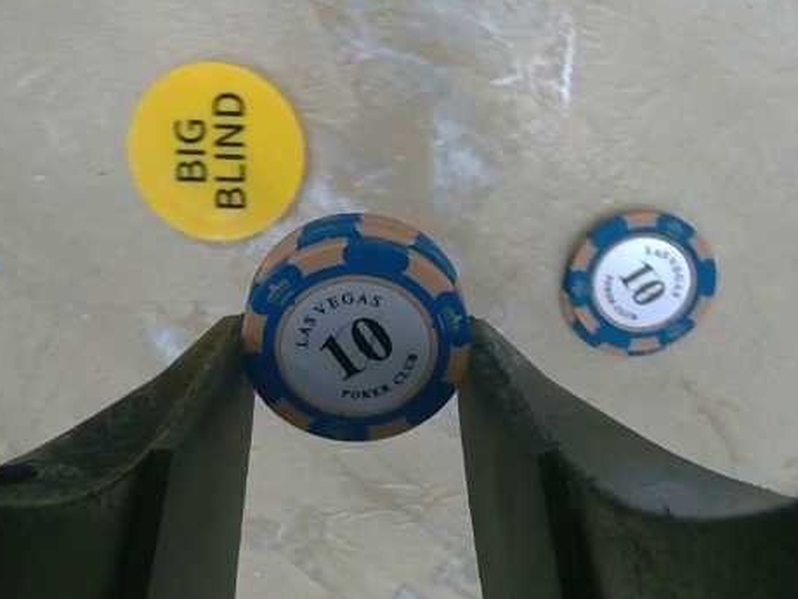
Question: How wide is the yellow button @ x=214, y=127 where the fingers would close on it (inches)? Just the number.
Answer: 1.9

